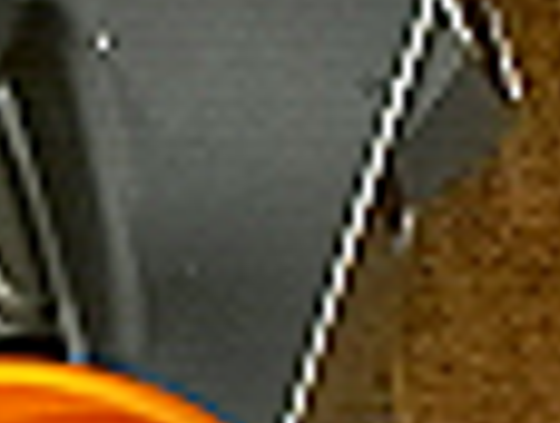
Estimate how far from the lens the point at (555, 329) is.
74 cm
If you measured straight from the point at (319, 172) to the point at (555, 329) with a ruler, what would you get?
37 cm
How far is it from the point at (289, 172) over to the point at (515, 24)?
33 cm
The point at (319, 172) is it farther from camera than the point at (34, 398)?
yes
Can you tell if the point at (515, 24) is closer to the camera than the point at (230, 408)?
no
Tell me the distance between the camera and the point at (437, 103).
45 cm
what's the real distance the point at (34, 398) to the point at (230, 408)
32 cm
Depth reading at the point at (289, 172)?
45 cm
